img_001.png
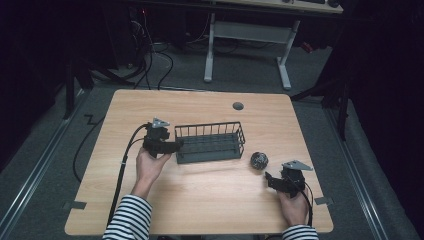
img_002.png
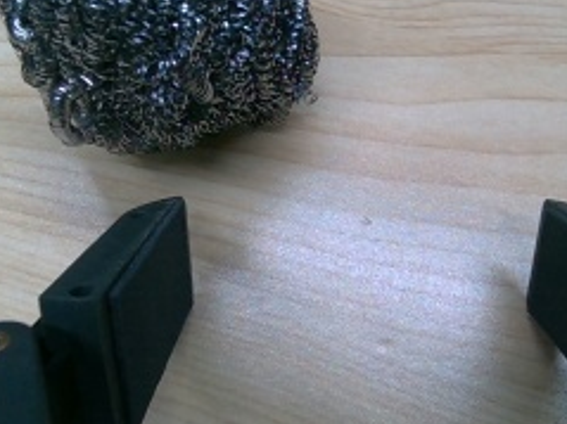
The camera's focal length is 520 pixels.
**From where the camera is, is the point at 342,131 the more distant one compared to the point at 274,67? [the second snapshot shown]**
Yes

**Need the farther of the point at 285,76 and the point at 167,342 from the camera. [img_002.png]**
point at 285,76

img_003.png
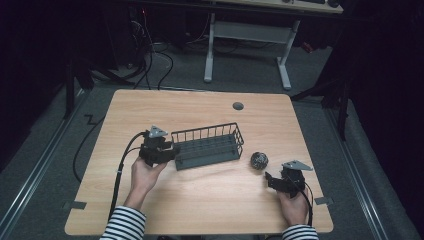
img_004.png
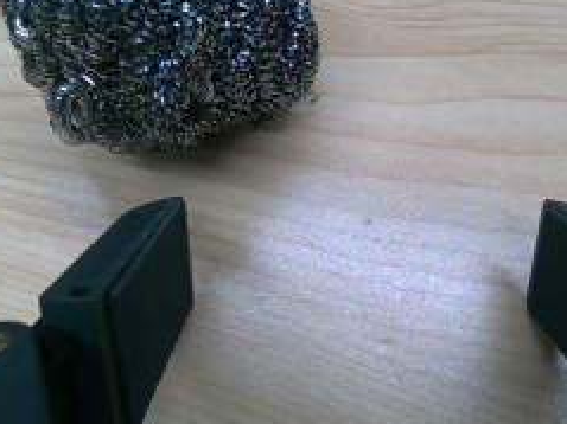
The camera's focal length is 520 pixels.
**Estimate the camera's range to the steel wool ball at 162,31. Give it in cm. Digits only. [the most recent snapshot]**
8.7

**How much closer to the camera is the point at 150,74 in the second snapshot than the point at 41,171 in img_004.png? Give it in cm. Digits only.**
3.5

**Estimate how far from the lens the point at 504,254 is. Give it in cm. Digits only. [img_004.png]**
10.9

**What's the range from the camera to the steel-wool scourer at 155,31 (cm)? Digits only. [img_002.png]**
8.7

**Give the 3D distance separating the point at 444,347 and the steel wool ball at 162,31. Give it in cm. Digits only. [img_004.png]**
7.8

